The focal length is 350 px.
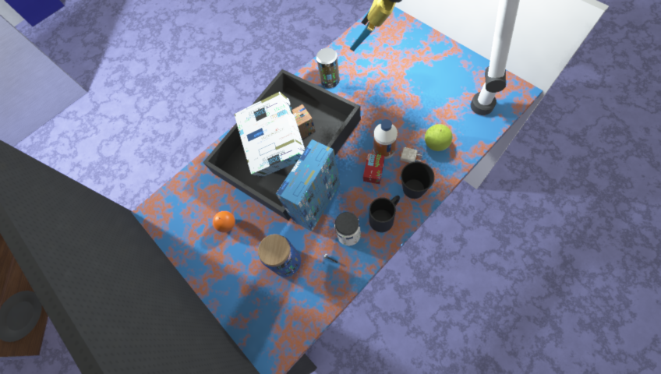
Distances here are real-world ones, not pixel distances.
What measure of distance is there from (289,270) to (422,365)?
0.978 m

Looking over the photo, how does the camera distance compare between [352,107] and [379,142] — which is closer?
[379,142]

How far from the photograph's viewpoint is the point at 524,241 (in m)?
1.686

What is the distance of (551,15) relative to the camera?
926mm

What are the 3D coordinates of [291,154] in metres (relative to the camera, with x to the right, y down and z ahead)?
(-0.106, -0.087, 0.943)

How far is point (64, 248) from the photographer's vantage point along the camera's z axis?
0.570 m

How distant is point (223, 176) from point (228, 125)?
1.191 m

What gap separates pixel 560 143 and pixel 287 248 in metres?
1.726

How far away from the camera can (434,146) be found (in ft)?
3.327

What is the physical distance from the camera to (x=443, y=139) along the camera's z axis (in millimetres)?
999

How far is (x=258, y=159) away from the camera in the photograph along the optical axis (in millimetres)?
972

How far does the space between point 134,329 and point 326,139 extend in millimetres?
738

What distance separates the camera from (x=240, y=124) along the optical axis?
1.004 meters

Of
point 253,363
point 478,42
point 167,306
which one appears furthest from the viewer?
point 478,42

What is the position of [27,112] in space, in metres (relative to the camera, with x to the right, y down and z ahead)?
(-1.873, -0.460, 2.170)

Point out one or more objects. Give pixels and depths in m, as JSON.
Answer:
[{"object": "box", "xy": [373, 168], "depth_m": 1.019}, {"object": "jar", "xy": [279, 255], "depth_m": 0.830}, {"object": "plug", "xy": [409, 155], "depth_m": 1.041}]

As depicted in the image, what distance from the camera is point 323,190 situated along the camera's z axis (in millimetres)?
929
